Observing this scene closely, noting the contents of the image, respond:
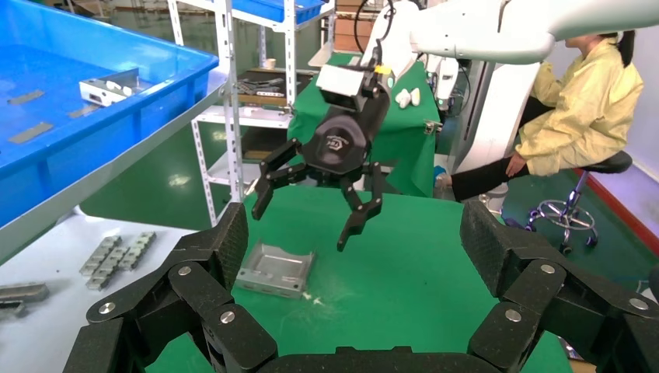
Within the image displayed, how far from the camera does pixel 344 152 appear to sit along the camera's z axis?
1.222ft

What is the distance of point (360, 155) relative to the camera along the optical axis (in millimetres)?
370

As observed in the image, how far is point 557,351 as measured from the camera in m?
0.45

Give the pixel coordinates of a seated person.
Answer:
(576,102)

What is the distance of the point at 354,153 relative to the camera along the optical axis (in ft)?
1.22

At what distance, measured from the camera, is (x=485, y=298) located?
546mm

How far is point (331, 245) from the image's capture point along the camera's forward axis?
0.63 meters

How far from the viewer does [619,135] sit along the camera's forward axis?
1338 mm

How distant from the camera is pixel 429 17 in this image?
1.548ft
